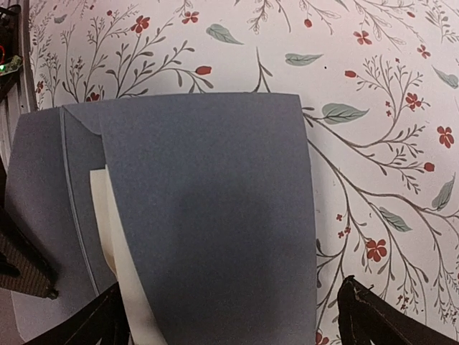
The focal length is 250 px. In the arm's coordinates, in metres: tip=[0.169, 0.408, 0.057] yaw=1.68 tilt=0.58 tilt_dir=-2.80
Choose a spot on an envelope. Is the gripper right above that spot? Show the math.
Envelope: at (209, 169)
Spot straight below the gripper: (234, 294)
Gap right in the picture ≈ -0.007 m
Gap up in the picture ≈ 0.053 m
Picture right, in the arm's axes = (cos(yaw), sin(yaw)) = (cos(1.68), sin(1.68)) = (-0.109, 0.994)
Picture up, in the arm's axes = (-sin(yaw), cos(yaw)) = (-0.994, -0.109)
Move = gap right × picture right + gap up × picture up = -0.007 × (-0.109, 0.994) + 0.053 × (-0.994, -0.109) = (-0.052, -0.013) m
Goal = tip + move = (0.169, 0.408) + (-0.052, -0.013) = (0.117, 0.395) m
Length of the move = √((-0.052)² + (-0.013)²) = 0.054 m
Lined up (within 0.02 m)? 0.054 ≥ 0.02, so no
